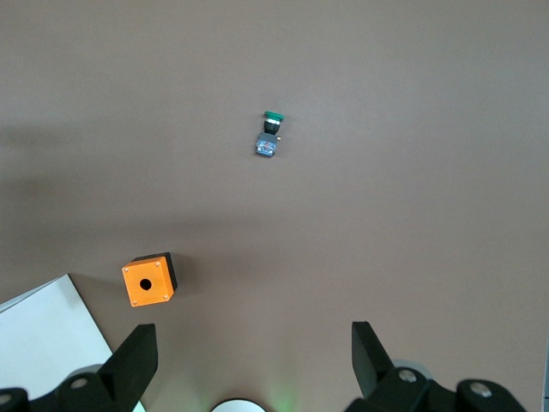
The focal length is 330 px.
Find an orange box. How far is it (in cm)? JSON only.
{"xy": [149, 275], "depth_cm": 60.8}
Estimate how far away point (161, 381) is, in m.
0.711
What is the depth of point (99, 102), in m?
0.620
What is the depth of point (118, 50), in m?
0.607
